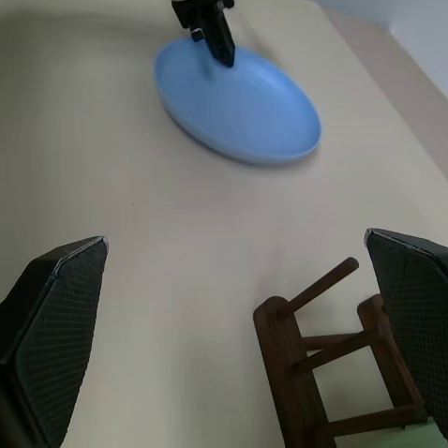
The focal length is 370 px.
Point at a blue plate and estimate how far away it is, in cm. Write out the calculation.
Location: (238, 102)
Endpoints: (155, 62), (317, 143)
Apparent size = sqrt((317 - 155)^2 + (143 - 62)^2) = 181 px
Real size: about 18.3 cm
Depth = focal length * real size / apparent size = 370 * 18.3 / 181 = 37.4 cm
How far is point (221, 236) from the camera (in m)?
0.30
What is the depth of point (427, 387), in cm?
7.5
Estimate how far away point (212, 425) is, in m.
0.21
